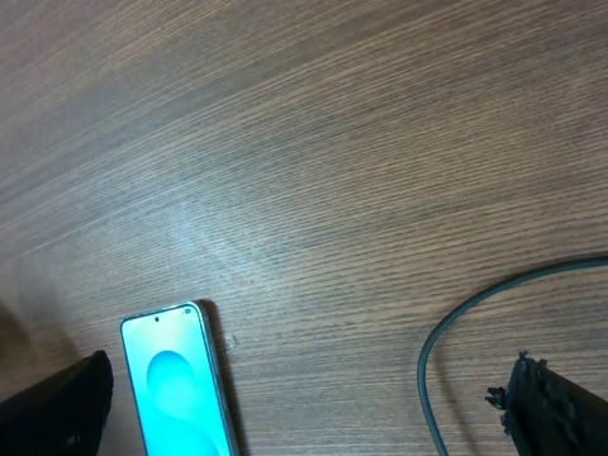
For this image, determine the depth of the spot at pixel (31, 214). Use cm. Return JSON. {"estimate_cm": 32.1}
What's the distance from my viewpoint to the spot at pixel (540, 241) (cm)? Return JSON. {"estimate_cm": 18.4}
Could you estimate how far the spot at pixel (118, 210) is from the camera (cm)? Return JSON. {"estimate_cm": 28.5}
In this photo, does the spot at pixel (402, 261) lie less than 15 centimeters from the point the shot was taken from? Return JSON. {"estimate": false}
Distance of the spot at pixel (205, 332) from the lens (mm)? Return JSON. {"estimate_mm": 249}
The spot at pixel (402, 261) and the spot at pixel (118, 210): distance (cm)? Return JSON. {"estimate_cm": 19.6}
